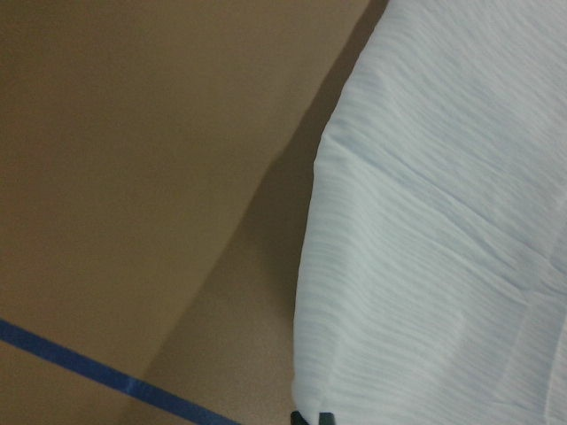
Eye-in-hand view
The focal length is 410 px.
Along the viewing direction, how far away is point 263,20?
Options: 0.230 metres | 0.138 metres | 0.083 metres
0.230 metres
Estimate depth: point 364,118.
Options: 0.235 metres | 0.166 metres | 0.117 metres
0.235 metres
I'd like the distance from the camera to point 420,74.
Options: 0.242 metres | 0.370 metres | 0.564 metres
0.242 metres
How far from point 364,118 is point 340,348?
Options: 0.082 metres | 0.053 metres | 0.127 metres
0.127 metres
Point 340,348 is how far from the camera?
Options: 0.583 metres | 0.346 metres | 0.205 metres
0.205 metres
